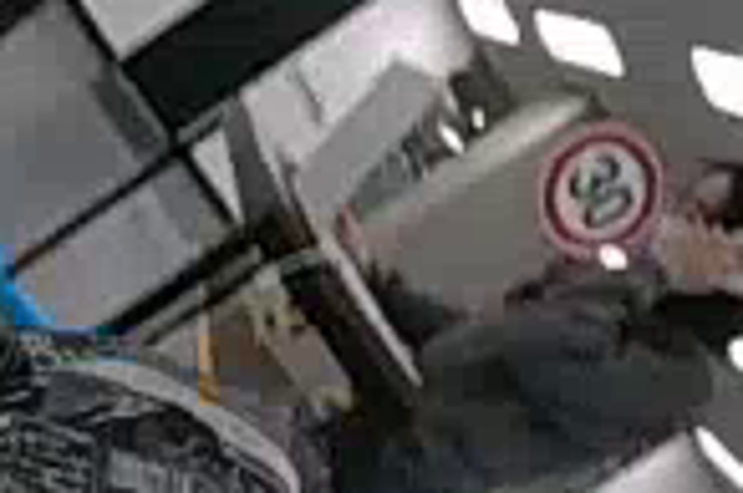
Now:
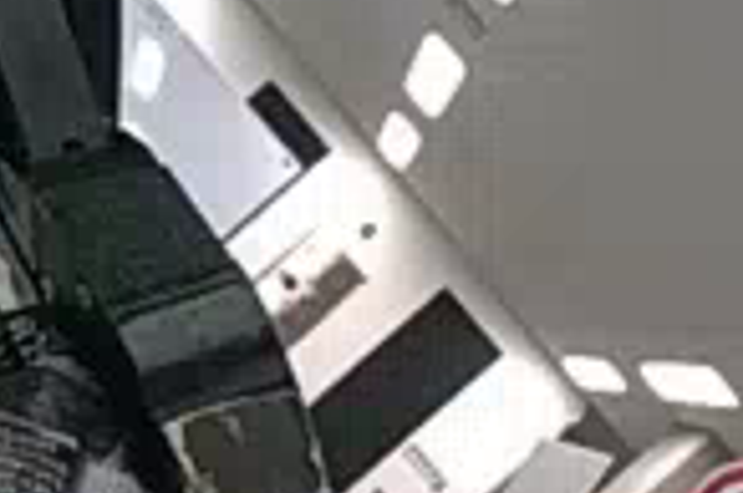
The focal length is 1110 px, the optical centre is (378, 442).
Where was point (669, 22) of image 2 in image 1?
out of view
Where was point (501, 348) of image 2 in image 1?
out of view
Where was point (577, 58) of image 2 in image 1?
out of view
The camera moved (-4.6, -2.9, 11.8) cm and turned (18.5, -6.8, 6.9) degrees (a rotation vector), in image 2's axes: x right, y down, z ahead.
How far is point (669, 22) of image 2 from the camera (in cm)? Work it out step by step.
Match in image 1: out of view, so can't triangulate
Estimated depth ≈ 358.1 cm
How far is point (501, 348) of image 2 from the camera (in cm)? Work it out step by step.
Match in image 1: out of view, so can't triangulate
Estimated depth ≈ 730.3 cm
